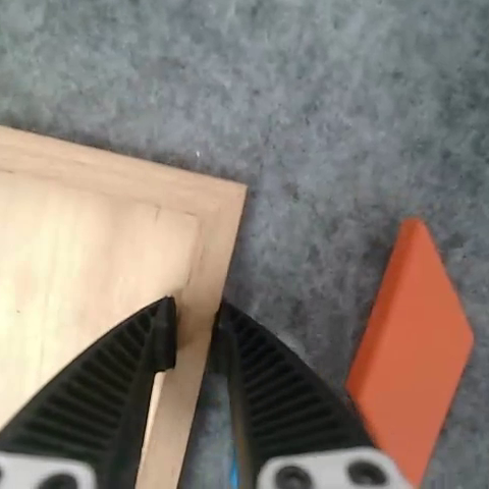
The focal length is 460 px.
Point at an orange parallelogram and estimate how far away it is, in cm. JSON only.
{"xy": [409, 346], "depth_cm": 11.6}
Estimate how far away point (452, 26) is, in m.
0.118
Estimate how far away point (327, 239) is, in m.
0.122
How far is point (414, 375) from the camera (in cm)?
11.7
